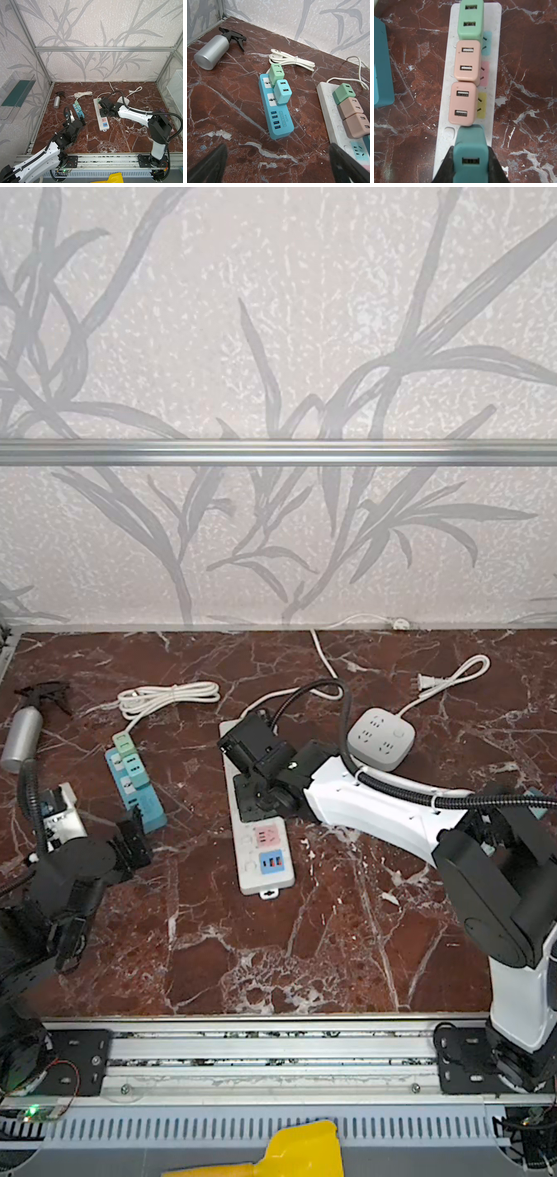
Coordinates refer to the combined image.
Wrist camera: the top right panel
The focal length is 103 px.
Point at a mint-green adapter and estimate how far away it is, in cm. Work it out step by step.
Position in the image: (470, 20)
Opposite edges: (458, 20), (483, 22)
Apparent size = √((483 − 458)² + (22 − 20)²) = 25 px
True size ≈ 2.7 cm
Distance from the camera = focal length × true size ÷ apparent size = 103 × 2.7 ÷ 25 = 11.1 cm
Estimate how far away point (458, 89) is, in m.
0.103
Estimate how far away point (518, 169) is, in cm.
16.0
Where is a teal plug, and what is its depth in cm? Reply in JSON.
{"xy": [470, 158], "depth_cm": 7.3}
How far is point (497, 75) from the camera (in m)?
0.175
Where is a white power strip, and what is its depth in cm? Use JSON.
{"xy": [495, 66], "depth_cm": 14.7}
